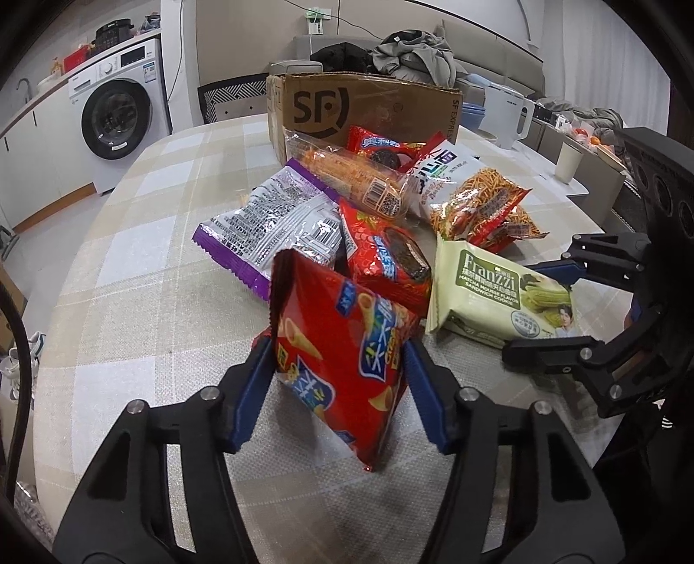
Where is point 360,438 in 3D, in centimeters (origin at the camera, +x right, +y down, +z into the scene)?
(0.9, 7.5, 10.5)

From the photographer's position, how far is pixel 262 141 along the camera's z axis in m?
0.462

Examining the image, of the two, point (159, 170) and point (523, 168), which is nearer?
point (159, 170)

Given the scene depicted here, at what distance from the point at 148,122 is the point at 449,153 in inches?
78.56

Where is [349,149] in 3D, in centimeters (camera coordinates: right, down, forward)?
(1.2, -15.9, 31.4)

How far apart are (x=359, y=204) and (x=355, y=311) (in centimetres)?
16.2

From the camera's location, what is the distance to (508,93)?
0.788m

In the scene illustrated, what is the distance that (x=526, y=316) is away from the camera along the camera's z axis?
6.21 inches

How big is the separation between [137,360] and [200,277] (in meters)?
0.097

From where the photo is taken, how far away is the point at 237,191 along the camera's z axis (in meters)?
0.325

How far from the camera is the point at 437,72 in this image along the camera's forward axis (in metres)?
1.689

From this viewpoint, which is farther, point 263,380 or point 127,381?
point 127,381

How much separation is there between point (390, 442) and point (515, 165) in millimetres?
642

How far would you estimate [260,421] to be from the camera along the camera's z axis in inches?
5.48

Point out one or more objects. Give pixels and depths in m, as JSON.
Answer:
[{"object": "red cone-snack bag", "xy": [342, 347], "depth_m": 0.104}, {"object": "cardboard box", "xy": [368, 108], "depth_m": 0.281}]

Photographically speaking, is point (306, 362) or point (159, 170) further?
point (159, 170)

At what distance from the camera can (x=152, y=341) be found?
170 mm

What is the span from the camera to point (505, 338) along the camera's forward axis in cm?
15.9
